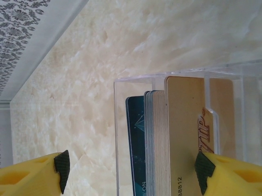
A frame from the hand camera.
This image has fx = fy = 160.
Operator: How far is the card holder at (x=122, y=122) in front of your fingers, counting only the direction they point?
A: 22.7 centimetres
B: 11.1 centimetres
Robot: B
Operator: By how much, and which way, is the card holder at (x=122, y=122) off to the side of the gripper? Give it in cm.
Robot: Left by 1.1 centimetres.
